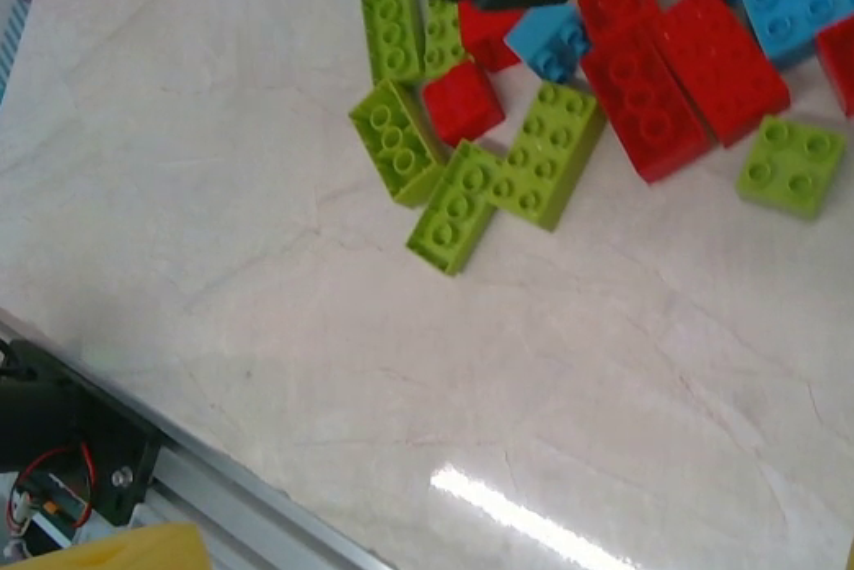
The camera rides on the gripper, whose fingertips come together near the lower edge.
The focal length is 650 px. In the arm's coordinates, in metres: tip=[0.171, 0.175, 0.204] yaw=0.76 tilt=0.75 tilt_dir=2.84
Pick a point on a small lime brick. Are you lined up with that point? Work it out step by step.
Small lime brick: pixel (794, 159)
Going straight down, the gripper lands at: (722, 468)
Gap right in the image ≈ 0.038 m
Gap up in the image ≈ 0.118 m
Image right, in the arm's axes = (cos(yaw), sin(yaw)) = (cos(0.76), sin(0.76)) = (0.725, 0.689)
Image up, in the arm's axes = (-sin(yaw), cos(yaw)) = (-0.689, 0.725)
Move = gap right · image right + gap up · image up = 0.038 · (0.725, 0.689) + 0.118 · (-0.689, 0.725) = (-0.054, 0.112) m
Goal = tip + move = (0.171, 0.175) + (-0.054, 0.112) = (0.117, 0.287) m
Length of the move = √((-0.054)² + 0.112²) = 0.124 m
Lined up (within 0.02 m)? 0.124 ≥ 0.02, so no
